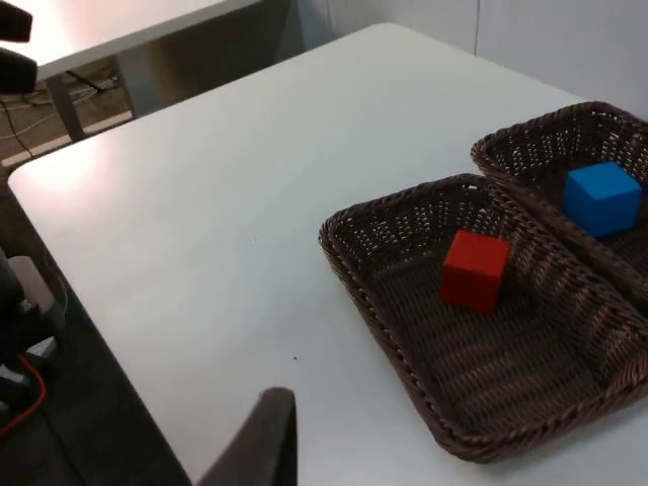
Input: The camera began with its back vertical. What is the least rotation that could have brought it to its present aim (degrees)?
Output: 41°
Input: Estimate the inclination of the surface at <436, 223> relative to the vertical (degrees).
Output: 21°
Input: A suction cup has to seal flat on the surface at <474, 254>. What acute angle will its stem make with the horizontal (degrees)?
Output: 89°
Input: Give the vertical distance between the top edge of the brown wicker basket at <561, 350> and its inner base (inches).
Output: 2.0 inches
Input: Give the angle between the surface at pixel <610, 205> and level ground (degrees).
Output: 87°
